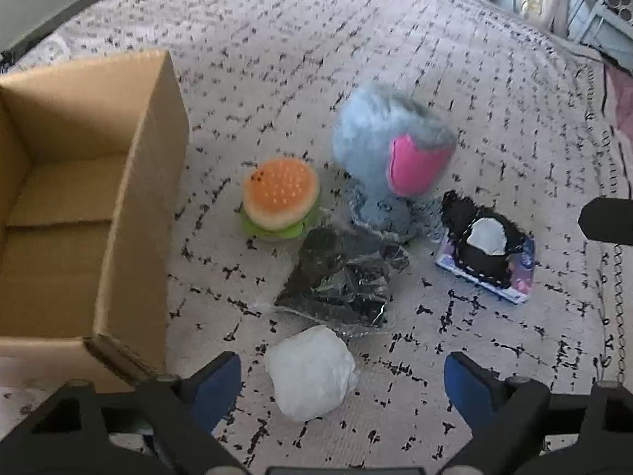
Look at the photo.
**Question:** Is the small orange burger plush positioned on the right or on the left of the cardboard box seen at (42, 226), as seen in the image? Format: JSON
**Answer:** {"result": "right"}

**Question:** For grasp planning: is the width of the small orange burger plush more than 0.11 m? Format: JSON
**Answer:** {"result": false}

